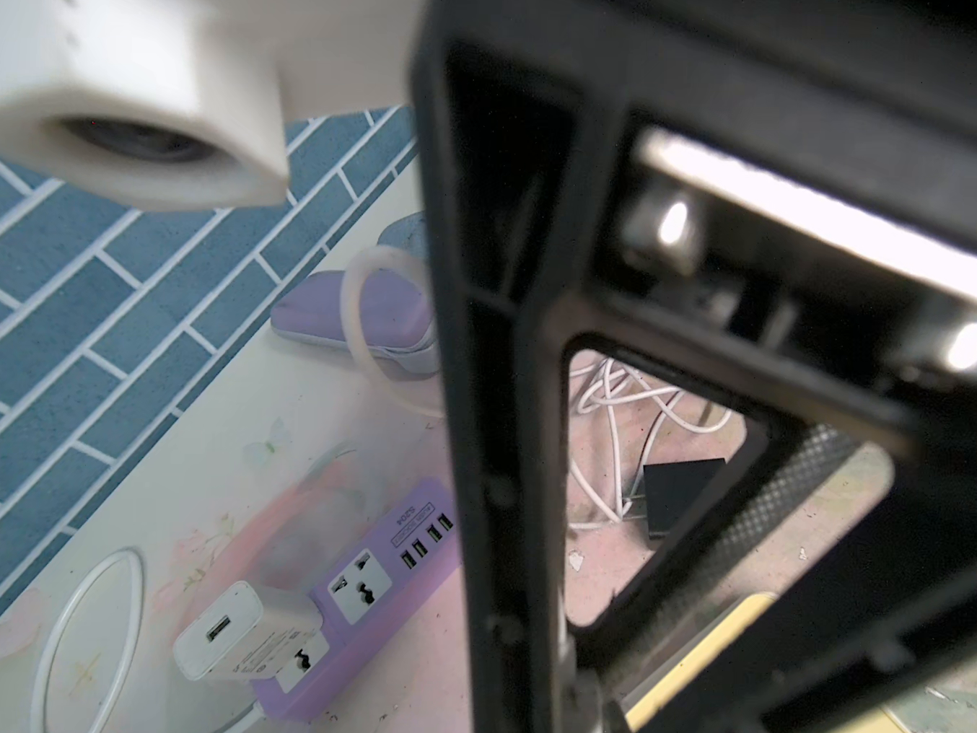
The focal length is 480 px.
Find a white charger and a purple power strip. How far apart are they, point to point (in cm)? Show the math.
White charger: pixel (251, 630), depth ≈ 24.8 cm
Purple power strip: pixel (377, 586), depth ≈ 30.3 cm
Gap across the image ≈ 4.4 cm
Depth gap = 30.3 − 24.8 = 5.5 cm
Total distance = √(gap across the image² + depth gap²) = √(4.4² + 5.5²) = 7.0 cm
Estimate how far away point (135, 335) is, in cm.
40.7
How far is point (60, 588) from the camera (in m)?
0.39
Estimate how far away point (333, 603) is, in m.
0.30
